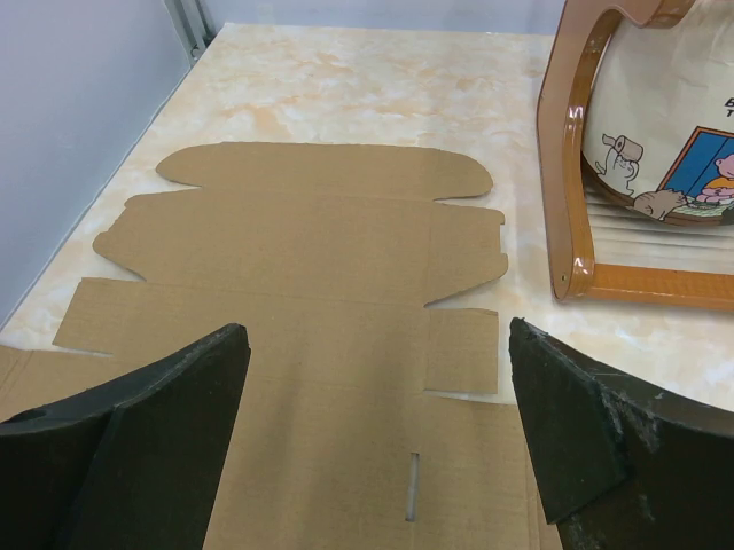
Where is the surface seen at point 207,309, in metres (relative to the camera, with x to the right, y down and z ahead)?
(-0.101, 0.021, 0.272)

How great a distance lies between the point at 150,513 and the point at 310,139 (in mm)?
315

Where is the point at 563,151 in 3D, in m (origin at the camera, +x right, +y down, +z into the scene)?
(0.115, -0.075, 0.268)

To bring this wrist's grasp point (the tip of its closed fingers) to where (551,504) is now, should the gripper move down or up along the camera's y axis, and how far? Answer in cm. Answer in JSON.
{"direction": "down", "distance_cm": 3.9}

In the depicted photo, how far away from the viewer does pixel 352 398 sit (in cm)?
23.6

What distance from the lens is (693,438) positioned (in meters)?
0.06

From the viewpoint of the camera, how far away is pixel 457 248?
28.6 cm

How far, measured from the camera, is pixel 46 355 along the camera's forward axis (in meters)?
0.26

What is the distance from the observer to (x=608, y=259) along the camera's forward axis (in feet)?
0.90

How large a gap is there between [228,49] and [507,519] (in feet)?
1.54

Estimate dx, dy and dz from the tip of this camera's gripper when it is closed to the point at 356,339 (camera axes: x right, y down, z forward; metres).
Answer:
(-0.010, 0.017, 0.106)

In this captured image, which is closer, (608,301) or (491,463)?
(491,463)

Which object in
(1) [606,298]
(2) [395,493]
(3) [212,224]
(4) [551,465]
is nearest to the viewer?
(4) [551,465]

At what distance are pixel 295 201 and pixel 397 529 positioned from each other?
0.22 m

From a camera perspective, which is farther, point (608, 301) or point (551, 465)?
point (608, 301)

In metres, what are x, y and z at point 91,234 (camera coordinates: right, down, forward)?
(-0.201, -0.029, 0.316)

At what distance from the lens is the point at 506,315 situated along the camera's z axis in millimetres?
259

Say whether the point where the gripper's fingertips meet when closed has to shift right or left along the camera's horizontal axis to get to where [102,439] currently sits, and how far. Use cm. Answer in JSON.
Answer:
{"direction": "left", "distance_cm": 4.5}

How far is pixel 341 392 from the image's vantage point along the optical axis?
0.781 feet

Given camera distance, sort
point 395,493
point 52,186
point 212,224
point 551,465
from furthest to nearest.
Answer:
1. point 52,186
2. point 212,224
3. point 395,493
4. point 551,465

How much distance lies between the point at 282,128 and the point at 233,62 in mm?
125

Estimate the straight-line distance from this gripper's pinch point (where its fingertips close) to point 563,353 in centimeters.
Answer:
6.0

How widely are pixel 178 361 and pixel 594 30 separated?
249mm

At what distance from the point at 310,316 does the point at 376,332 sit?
4.1 centimetres

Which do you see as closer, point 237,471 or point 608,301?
point 237,471

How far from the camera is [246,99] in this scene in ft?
1.31

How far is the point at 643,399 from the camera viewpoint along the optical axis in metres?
0.08
